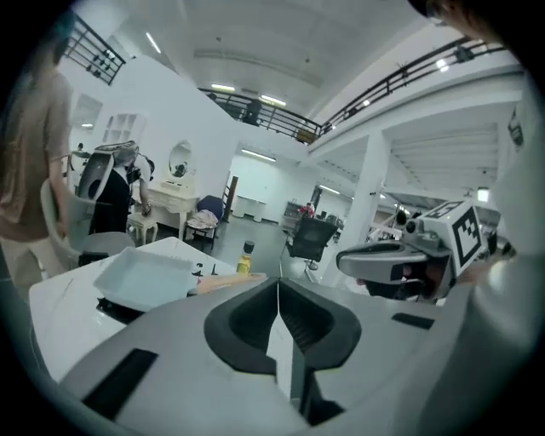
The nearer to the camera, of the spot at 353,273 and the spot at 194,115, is the spot at 353,273.
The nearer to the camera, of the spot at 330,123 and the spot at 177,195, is the spot at 177,195.
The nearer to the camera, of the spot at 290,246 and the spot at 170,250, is the spot at 170,250.
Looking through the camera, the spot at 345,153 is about 2.4 m away.
